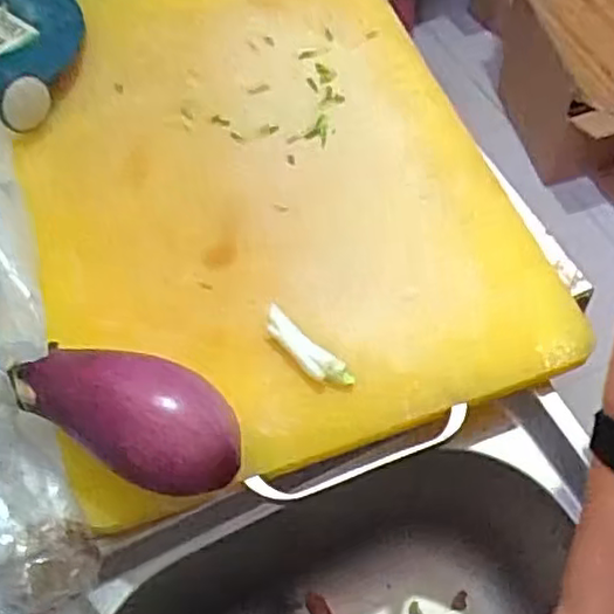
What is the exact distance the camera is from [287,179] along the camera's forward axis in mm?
543

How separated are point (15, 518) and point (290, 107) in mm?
342

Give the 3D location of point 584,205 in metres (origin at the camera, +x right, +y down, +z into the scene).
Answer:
(0.562, -0.197, 1.573)

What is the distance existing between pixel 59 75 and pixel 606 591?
0.51 meters

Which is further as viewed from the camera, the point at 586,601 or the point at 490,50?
the point at 490,50

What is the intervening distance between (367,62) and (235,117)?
0.380 ft

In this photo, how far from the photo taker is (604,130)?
1.42 meters

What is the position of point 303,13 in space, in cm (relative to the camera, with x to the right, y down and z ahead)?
(-0.2, -22.6, 64.8)

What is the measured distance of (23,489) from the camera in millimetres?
427

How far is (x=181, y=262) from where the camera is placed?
19.76 inches

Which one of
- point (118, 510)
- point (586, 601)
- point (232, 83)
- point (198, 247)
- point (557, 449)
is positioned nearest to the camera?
point (586, 601)

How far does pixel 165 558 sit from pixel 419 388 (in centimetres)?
18.5

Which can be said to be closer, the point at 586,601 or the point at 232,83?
the point at 586,601

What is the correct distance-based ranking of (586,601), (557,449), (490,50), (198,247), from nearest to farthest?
(586,601) < (557,449) < (198,247) < (490,50)

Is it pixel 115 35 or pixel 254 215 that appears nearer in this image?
pixel 254 215

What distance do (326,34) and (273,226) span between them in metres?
0.19

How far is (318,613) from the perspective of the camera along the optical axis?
56.0 centimetres

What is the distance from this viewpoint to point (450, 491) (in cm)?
53.0

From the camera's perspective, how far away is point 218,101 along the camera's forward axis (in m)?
0.58

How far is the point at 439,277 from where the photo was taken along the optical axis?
492mm

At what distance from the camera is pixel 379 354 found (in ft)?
1.50

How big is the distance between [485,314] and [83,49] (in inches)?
14.47

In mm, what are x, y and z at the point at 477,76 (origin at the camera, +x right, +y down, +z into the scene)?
(388, -504, 1814)
